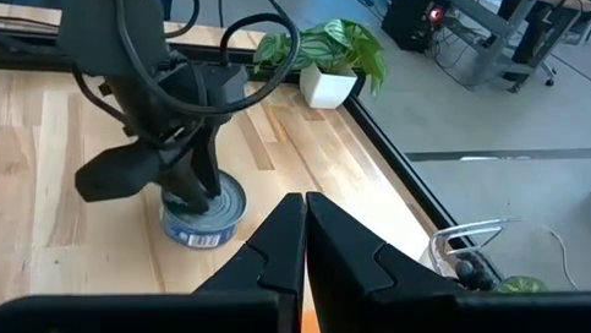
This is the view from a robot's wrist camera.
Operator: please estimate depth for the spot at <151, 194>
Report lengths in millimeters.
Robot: About 414 mm.
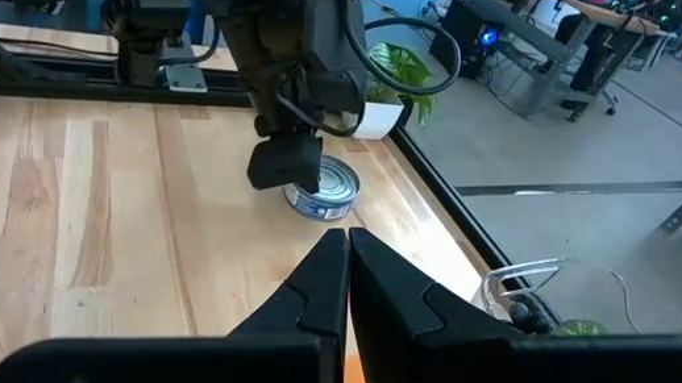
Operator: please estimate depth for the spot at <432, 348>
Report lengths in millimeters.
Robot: About 58 mm.
